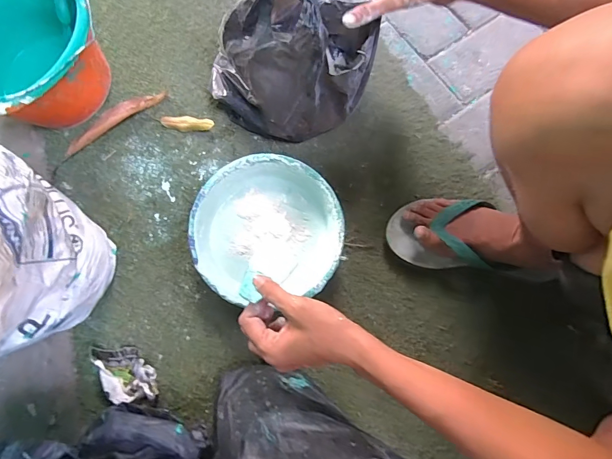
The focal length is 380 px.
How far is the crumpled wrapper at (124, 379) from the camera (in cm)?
48.9
